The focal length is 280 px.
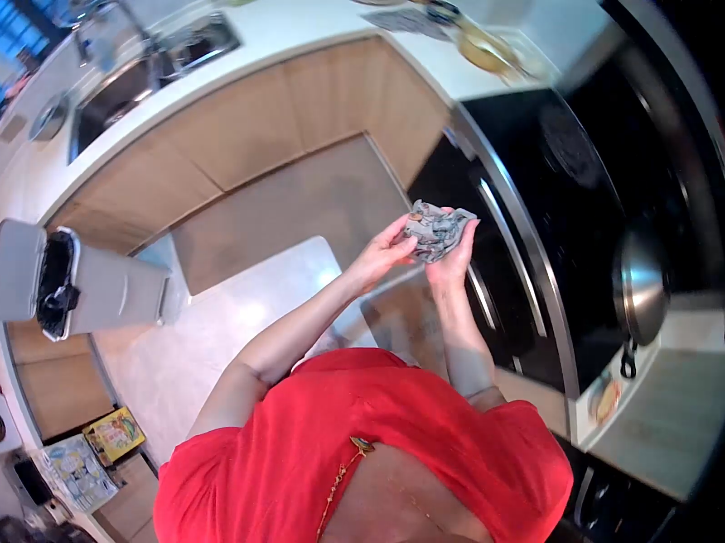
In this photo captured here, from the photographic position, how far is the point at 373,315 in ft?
4.22

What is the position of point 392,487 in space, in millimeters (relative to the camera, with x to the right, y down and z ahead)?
(28, 159, 159)

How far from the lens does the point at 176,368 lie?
1207 millimetres

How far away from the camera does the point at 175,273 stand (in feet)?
3.95

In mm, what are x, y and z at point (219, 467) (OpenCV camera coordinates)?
(-107, 157, 157)

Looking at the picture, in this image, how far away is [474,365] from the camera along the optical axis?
39.1 cm

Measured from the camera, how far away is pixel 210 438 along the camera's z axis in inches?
7.57

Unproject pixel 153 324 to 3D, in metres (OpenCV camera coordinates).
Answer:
(-1.137, 0.298, 1.194)

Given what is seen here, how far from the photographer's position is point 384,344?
1291 mm

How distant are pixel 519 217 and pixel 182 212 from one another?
1.36 m

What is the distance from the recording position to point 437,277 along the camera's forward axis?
1.373 feet

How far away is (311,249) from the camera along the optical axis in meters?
1.36

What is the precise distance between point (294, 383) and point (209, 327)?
45.57 inches

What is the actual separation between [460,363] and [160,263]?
145.6 centimetres

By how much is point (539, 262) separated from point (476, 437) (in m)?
0.53

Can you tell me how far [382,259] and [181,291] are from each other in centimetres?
129.1

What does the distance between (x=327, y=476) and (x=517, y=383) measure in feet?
2.84

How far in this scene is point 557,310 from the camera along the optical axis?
0.56 metres
